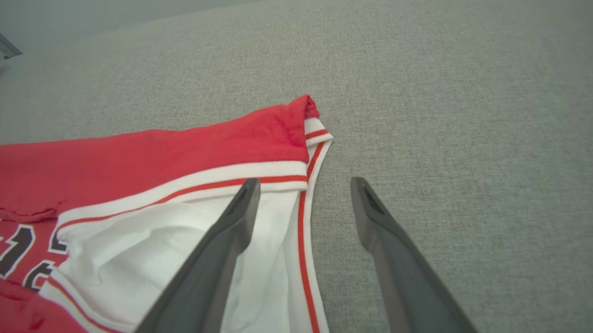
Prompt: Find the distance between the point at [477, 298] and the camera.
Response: Approx. 11.1 cm

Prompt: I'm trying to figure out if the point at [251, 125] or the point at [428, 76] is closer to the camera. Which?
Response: The point at [251, 125]

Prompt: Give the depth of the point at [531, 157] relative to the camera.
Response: Approx. 13.9 cm

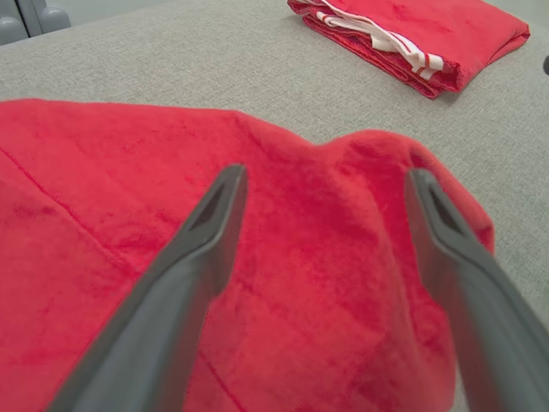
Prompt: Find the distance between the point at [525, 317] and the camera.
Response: Approx. 6.5 cm

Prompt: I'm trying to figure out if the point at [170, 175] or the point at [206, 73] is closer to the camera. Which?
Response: The point at [170, 175]

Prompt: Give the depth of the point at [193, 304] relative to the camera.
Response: Approx. 7.6 cm

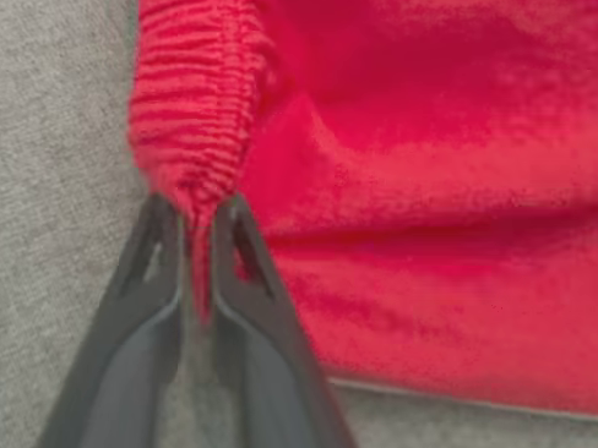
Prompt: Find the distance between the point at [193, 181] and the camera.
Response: Approx. 9.5 cm

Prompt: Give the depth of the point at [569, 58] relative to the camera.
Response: Approx. 11.9 cm

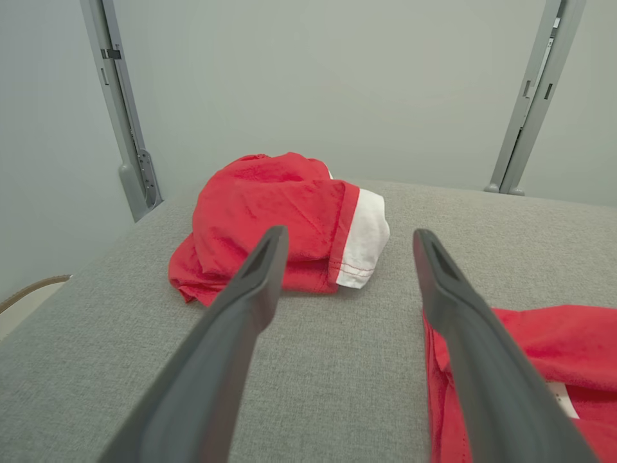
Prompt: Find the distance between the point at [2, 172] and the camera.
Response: Approx. 53.3 cm

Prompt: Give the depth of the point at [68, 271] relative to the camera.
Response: Approx. 68.3 cm

